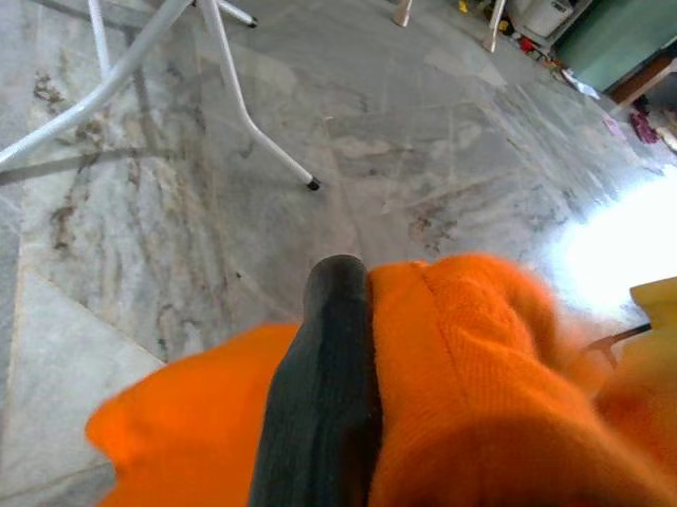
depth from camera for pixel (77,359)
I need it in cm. approx. 60.6 cm
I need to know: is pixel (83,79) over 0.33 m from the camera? yes
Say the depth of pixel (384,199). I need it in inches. approx. 41.7 in
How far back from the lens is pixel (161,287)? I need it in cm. approx. 70.8 cm
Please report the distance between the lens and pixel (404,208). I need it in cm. approx. 107.9 cm
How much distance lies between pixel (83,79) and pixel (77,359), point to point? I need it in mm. approx. 557 mm
